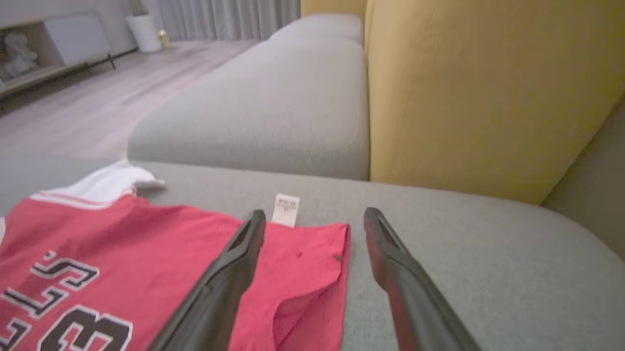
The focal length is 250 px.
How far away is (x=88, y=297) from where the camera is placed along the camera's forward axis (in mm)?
196

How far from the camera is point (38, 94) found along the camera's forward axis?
1.913 m

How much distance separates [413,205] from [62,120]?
2062 mm

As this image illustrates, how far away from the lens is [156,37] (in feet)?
9.630

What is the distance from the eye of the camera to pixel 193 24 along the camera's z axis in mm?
3443

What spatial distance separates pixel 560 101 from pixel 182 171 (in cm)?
53.3

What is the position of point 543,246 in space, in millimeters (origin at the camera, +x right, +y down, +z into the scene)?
(256, 78, 261)

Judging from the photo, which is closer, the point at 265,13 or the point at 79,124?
the point at 79,124

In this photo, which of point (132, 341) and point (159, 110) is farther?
point (159, 110)

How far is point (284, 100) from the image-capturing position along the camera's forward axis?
2.032ft

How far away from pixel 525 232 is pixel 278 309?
29.8 cm

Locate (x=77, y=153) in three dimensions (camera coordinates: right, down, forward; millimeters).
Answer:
(-1126, -108, 1159)

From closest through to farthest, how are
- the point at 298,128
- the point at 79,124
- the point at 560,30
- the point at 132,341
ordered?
the point at 132,341 < the point at 560,30 < the point at 298,128 < the point at 79,124

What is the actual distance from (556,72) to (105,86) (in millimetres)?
2663

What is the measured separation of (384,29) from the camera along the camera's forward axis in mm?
595

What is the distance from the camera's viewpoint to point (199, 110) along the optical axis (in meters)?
0.595

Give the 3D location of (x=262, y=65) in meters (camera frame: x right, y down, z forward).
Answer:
(-0.170, -0.371, 0.871)

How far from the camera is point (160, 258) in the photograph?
222mm

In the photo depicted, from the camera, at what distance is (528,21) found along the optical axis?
0.283 meters

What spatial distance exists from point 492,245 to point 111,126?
177.5 cm

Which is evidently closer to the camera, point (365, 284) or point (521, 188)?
point (365, 284)

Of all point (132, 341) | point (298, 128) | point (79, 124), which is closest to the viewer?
point (132, 341)

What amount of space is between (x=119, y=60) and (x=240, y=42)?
1.379m
